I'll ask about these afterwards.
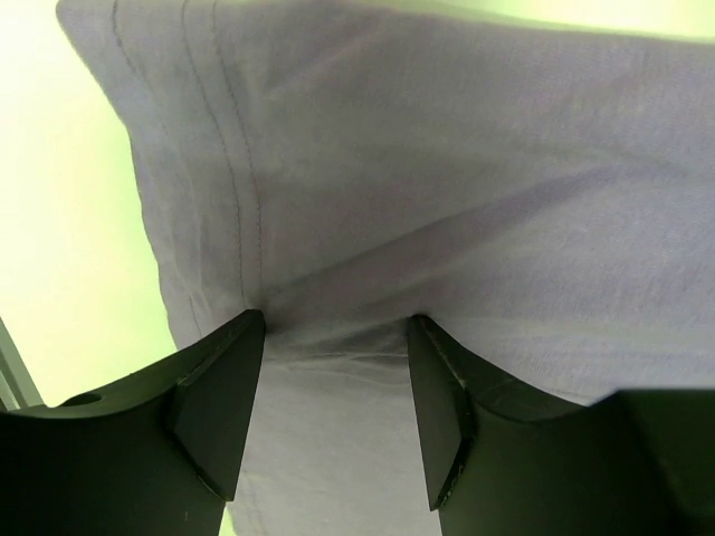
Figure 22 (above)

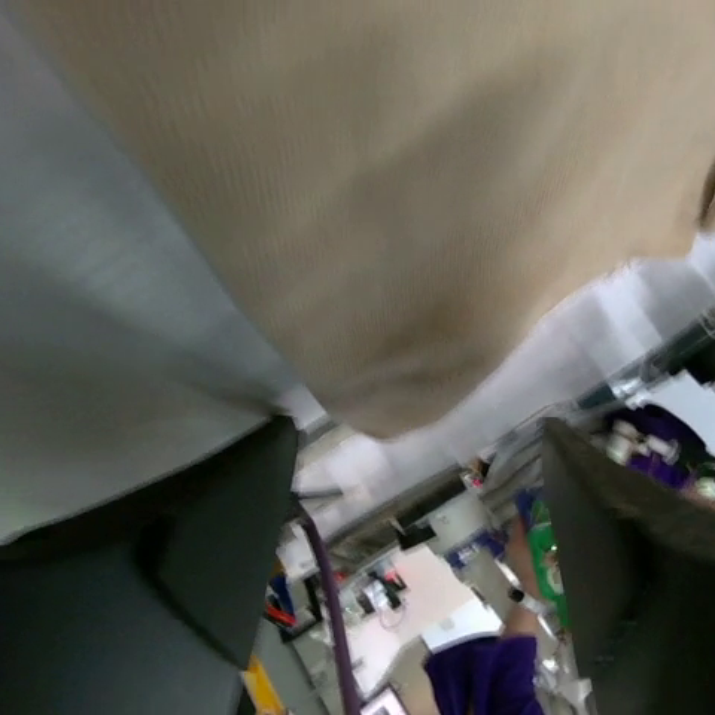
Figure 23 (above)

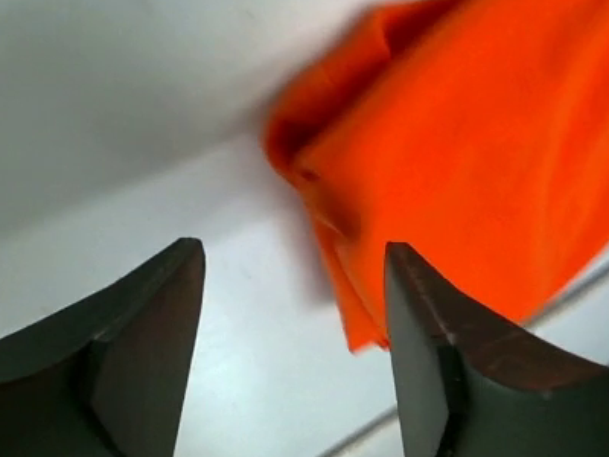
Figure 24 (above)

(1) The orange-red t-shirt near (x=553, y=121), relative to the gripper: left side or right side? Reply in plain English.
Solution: The orange-red t-shirt near (x=553, y=121) lies to the gripper's right.
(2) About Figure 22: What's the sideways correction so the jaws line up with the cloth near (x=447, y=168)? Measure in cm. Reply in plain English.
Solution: The left/right displacement of the cloth near (x=447, y=168) relative to the tool tip is 3.1cm to the right.
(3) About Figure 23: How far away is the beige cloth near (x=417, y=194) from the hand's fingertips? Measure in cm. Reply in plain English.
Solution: Straight-line range from the fingertips to the beige cloth near (x=417, y=194): 7.9cm.
